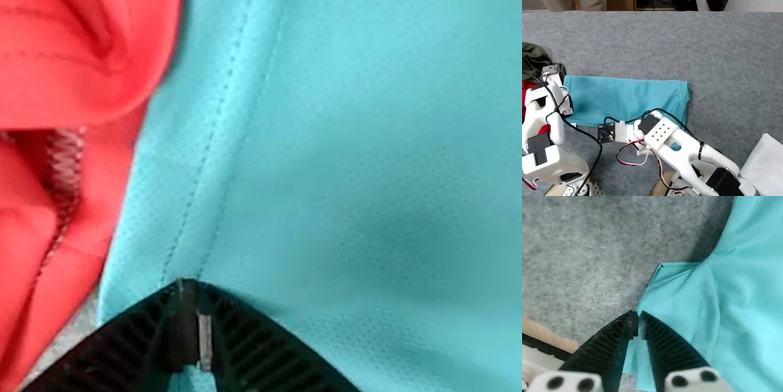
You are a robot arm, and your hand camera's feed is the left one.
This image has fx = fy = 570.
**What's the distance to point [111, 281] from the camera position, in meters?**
Estimated at 0.11 meters.

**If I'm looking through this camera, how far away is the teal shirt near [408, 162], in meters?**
Estimated at 0.11 meters.

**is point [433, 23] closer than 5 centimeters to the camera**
No

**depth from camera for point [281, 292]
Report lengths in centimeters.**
It's roughly 12 centimeters from the lens.

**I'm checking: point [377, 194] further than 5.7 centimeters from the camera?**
Yes

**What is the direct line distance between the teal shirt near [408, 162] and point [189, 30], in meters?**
It comes to 0.05 meters.

